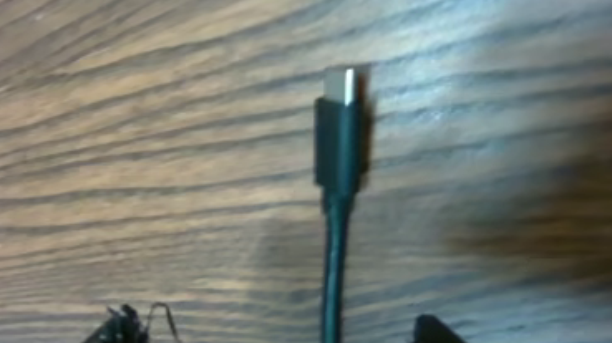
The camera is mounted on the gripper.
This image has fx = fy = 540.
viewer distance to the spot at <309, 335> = 14.0 centimetres
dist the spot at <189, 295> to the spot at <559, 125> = 10.4 centimetres
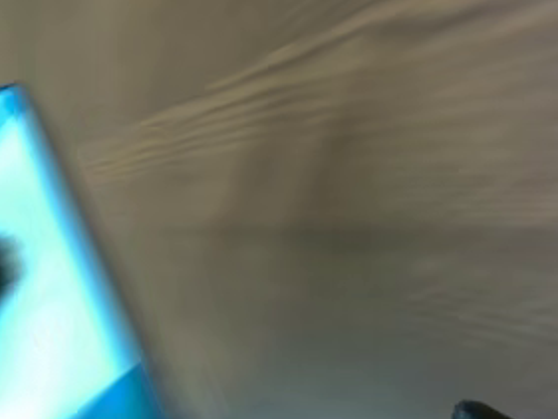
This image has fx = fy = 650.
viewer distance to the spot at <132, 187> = 46.2 centimetres
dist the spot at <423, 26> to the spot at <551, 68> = 4.7 centimetres
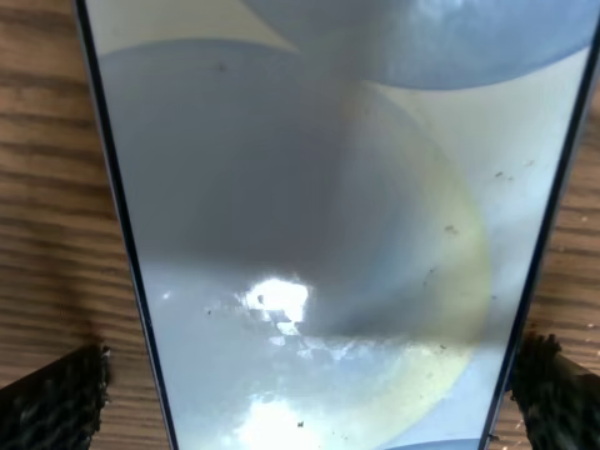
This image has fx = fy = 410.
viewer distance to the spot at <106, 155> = 7.5 centimetres
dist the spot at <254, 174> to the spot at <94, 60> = 3.0 centimetres
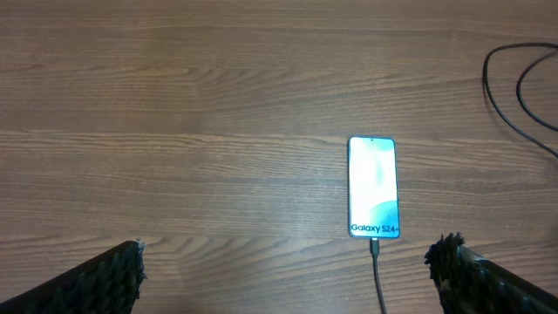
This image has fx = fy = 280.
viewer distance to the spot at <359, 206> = 43.7 centimetres
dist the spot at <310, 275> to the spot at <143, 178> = 29.5 centimetres
